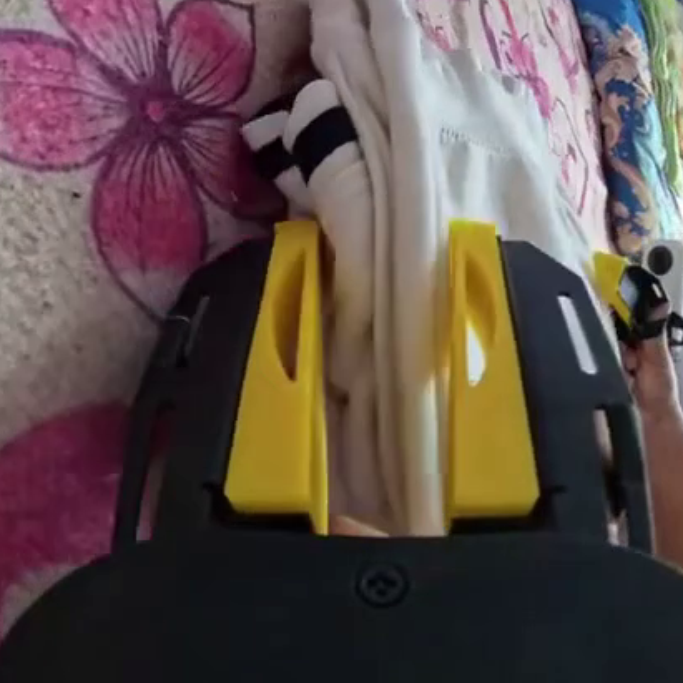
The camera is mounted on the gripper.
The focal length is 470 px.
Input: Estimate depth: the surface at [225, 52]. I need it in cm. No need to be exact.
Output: 15
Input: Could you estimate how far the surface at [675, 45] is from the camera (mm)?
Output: 842
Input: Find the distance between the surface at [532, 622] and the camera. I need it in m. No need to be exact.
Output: 0.05
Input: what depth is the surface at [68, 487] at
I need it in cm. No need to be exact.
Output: 11
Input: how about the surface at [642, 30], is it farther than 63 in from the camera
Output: no
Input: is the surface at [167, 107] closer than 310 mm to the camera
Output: yes
